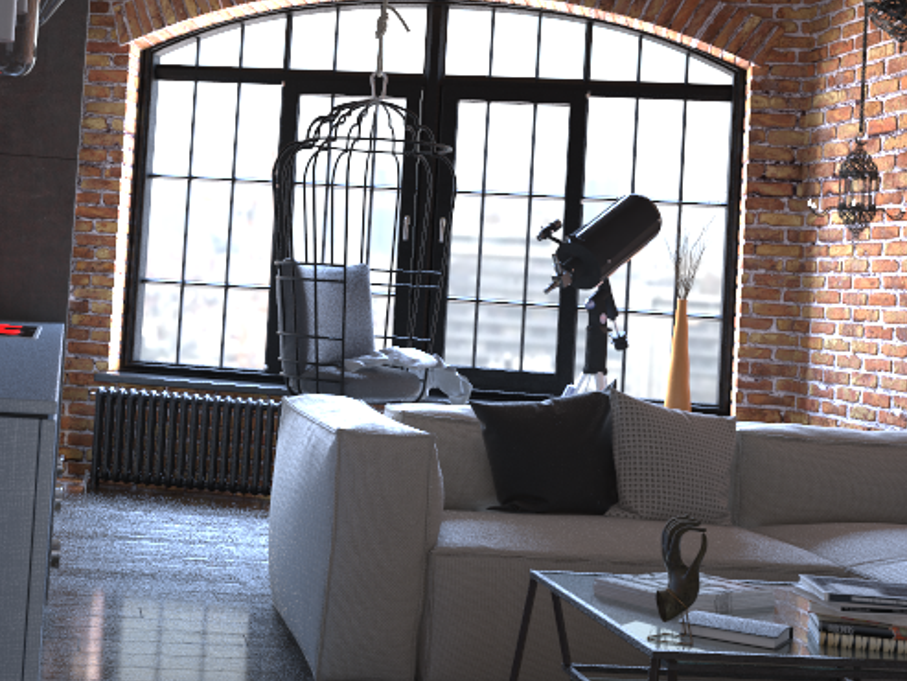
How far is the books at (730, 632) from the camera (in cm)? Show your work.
Opposite edges: (681, 620), (790, 638)
Physical size ~ 20.4 cm
Apparent size = sqrt((790 - 681)**2 + (638 - 620)**2) = 110 px
Focal length ~ 1630 px
Depth = focal length * physical size / apparent size = 1630 * 20.4 / 110 = 302.3 cm
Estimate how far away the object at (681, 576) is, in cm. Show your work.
Opposite edges: (687, 517), (676, 618)
Physical size ~ 18.4 cm
Apparent size = sqrt((687 - 676)**2 + (618 - 517)**2) = 102 px
Depth = focal length * physical size / apparent size = 1630 * 18.4 / 102 = 294.0 cm
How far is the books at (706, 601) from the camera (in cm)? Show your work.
Opposite edges: (593, 590), (772, 595)
Physical size ~ 37.0 cm
Apparent size = sqrt((772 - 593)**2 + (595 - 590)**2) = 179 px
Depth = focal length * physical size / apparent size = 1630 * 37.0 / 179 = 336.9 cm
